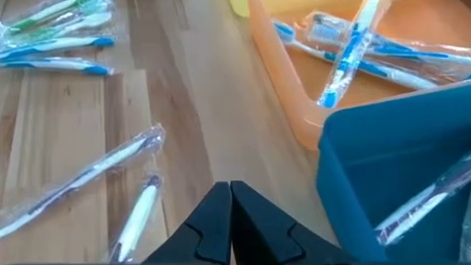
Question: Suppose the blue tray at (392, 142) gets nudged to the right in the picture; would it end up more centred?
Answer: no

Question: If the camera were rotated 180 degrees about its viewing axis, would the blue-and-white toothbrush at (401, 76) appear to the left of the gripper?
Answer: yes

